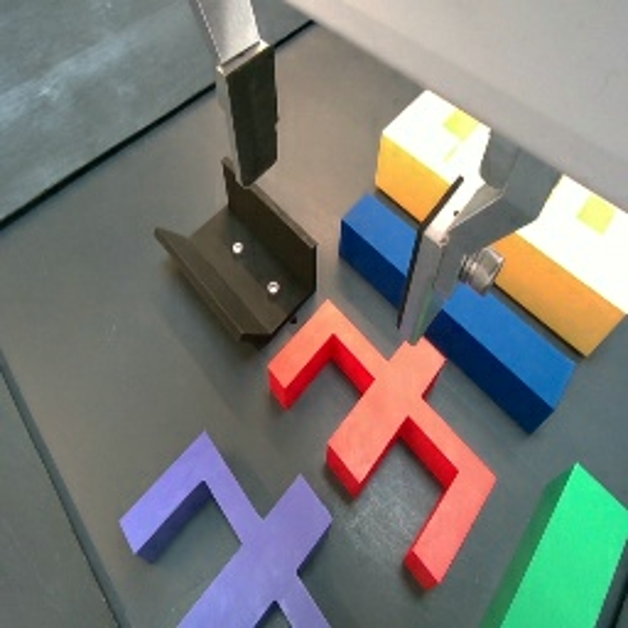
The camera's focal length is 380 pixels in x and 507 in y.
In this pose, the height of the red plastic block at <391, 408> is 30 millimetres.
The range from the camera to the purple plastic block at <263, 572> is 228 millimetres.
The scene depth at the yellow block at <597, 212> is 324 millimetres.
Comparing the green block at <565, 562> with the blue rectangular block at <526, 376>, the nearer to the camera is the green block.
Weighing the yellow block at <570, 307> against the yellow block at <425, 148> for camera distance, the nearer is the yellow block at <570, 307>.
